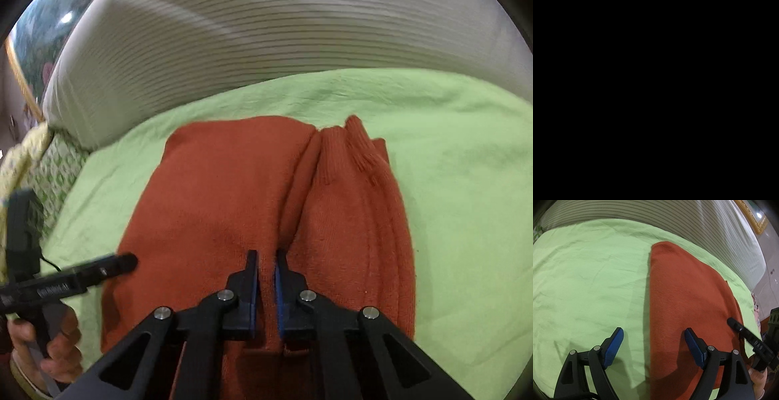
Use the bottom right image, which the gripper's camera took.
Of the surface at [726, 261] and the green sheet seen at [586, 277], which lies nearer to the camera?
the green sheet seen at [586, 277]
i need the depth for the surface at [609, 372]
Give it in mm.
about 92 mm
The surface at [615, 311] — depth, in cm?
about 12.8 cm
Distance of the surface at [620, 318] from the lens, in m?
about 0.127 m
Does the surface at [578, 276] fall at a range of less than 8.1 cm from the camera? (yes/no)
no
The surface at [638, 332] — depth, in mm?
about 128 mm
